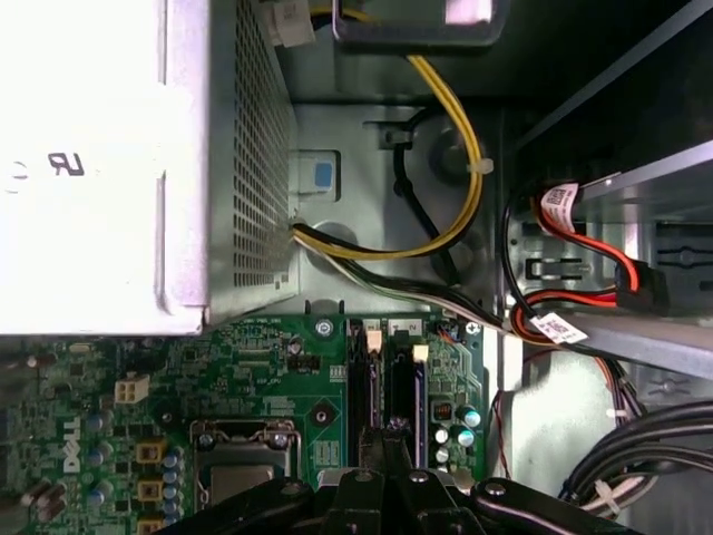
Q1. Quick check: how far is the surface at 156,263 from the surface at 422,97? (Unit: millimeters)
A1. 181 millimeters

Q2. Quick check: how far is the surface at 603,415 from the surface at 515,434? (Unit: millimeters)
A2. 51 millimeters

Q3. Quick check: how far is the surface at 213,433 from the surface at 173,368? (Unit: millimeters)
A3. 37 millimeters

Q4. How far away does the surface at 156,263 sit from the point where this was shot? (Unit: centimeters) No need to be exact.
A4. 7 centimeters

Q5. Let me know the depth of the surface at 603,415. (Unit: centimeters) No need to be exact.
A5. 24 centimeters

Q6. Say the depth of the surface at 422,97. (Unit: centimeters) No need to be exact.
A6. 22 centimeters

